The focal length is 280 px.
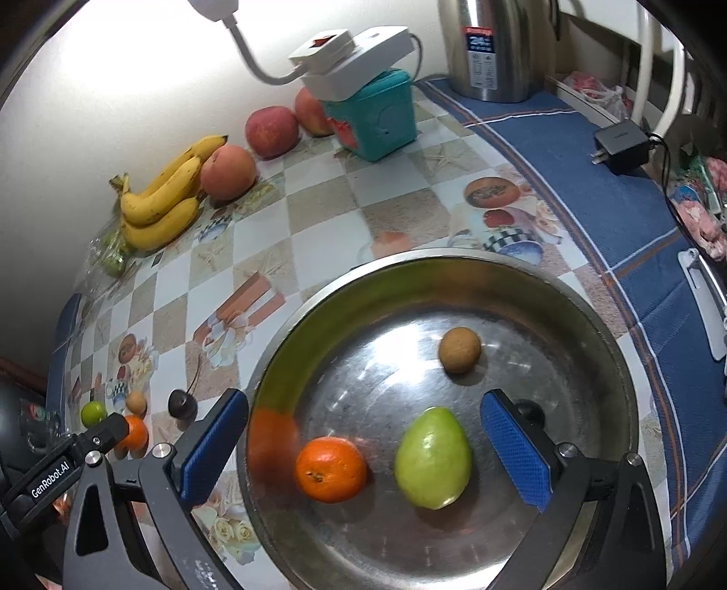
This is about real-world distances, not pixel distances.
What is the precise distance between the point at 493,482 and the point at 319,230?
233 mm

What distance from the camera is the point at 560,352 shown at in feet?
0.457

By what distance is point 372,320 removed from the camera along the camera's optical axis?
181 millimetres

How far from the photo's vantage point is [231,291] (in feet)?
0.782

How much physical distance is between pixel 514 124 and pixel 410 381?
1.047ft

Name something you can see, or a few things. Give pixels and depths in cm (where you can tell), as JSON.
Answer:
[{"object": "dark fruit", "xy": [530, 411]}, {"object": "green fruit", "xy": [432, 457], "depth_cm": 11.5}, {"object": "steel bowl", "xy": [605, 345]}, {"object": "white power strip", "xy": [350, 59]}, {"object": "black charger", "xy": [623, 143]}, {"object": "brown fruit", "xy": [459, 350], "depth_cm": 14.6}]

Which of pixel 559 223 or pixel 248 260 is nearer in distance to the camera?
pixel 559 223

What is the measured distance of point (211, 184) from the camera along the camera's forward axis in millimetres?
270

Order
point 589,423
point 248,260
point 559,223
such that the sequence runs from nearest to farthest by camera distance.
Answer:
point 589,423, point 559,223, point 248,260

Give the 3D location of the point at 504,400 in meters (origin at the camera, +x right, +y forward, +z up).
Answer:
(0.055, 0.095, -0.035)

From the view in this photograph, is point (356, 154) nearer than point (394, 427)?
No

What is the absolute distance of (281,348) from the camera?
165 millimetres

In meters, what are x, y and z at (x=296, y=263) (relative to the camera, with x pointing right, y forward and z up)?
(-0.056, 0.227, 0.041)

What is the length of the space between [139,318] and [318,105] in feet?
1.145

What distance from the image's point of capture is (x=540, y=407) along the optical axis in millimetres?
124

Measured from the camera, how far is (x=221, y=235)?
0.278 meters

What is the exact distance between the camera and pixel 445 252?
160 mm

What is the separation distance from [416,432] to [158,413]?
249 mm
